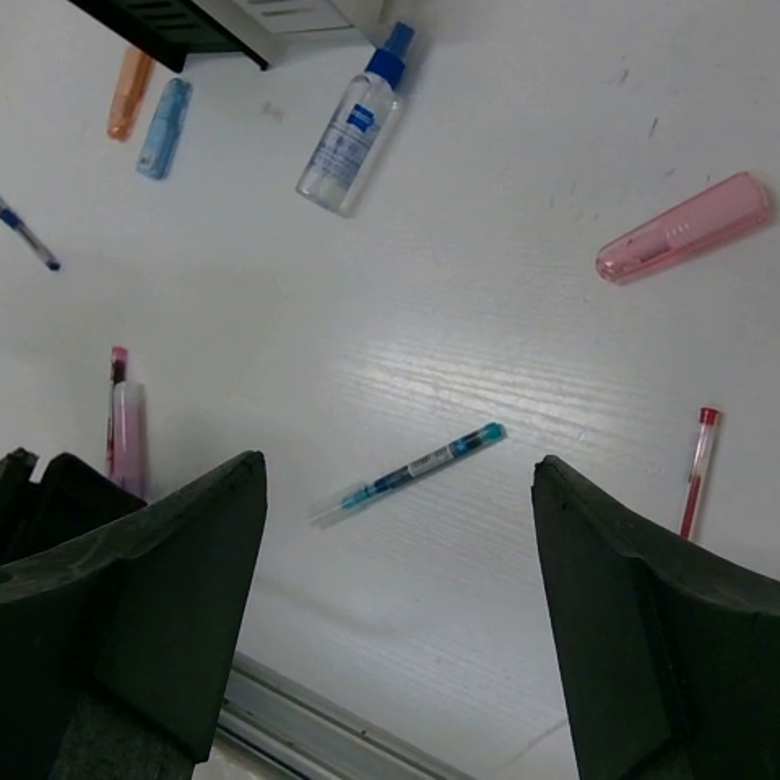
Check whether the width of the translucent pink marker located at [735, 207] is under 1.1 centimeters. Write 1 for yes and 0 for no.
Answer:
0
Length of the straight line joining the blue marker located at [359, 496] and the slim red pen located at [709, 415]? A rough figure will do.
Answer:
21 centimeters
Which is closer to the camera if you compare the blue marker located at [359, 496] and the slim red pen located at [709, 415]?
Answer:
The slim red pen
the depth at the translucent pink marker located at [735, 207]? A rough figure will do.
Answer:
31 centimeters
